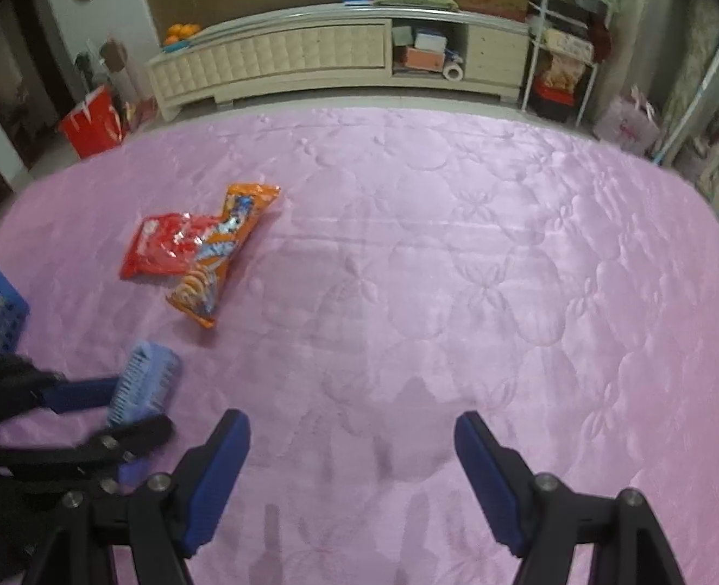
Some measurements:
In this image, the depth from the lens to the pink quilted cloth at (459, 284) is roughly 19 centimetres.
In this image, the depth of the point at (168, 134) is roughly 34 centimetres.
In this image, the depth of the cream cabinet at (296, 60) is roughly 115 centimetres.
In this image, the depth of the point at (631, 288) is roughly 18 centimetres.
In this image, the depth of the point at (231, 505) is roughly 13 centimetres.
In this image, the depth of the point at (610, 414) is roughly 14 centimetres.
